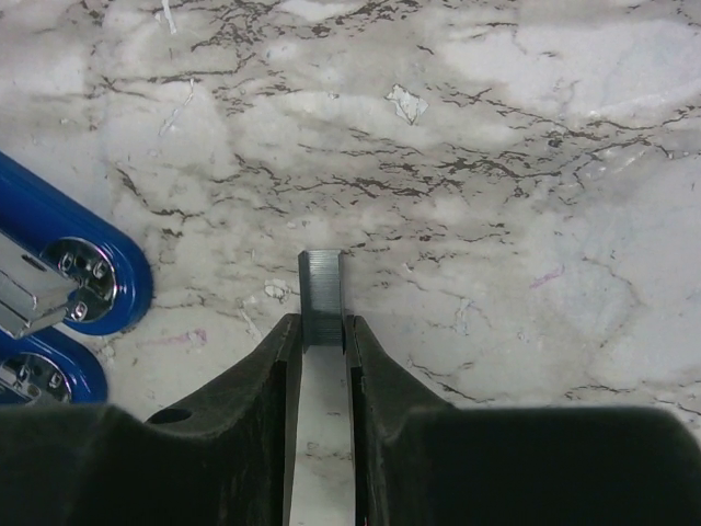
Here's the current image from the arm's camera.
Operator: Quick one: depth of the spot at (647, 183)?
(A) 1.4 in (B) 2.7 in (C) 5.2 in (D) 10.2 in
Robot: C
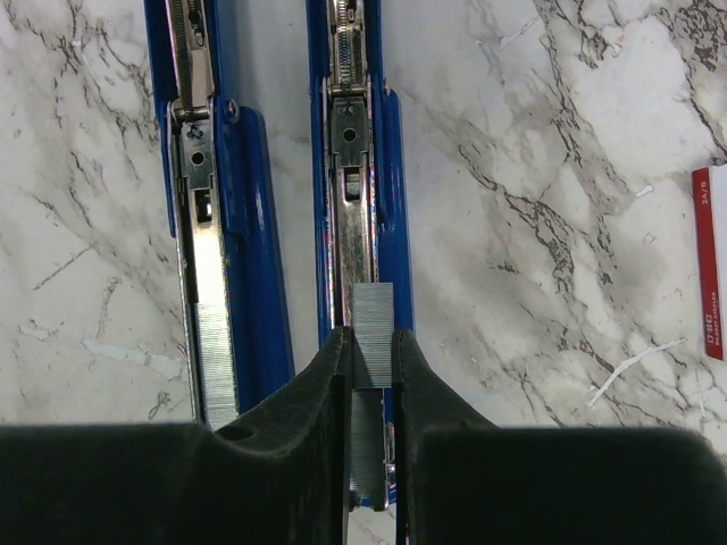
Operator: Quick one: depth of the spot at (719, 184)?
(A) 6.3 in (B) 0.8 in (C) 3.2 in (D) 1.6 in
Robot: A
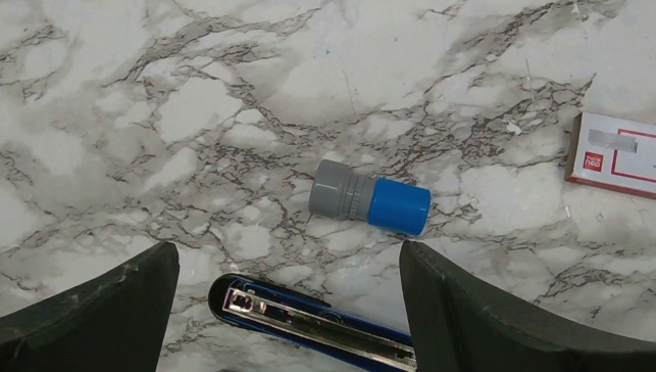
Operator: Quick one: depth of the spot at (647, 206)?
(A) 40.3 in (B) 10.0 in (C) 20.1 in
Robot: B
